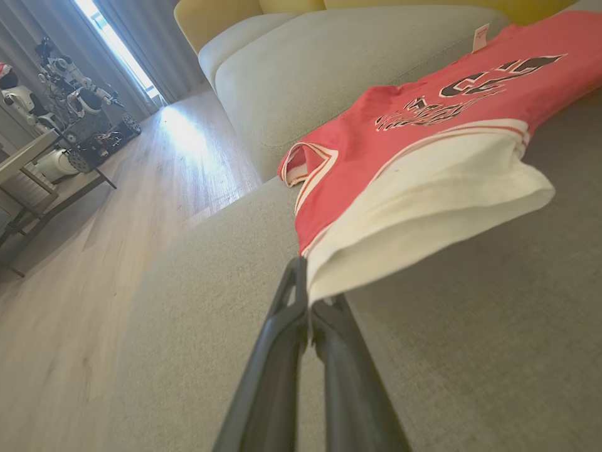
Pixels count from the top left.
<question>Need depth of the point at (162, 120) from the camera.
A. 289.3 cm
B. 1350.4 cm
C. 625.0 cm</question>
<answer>A</answer>
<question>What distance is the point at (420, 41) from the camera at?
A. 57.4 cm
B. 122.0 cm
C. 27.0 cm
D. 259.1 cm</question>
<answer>A</answer>
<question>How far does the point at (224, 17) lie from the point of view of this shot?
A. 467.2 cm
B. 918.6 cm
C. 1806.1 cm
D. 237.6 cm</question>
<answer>D</answer>
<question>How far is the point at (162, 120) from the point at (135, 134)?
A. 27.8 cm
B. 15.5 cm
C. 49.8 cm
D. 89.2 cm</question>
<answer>A</answer>
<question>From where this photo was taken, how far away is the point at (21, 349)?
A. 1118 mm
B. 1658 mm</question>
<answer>A</answer>
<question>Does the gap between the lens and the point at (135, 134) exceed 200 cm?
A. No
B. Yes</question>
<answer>B</answer>
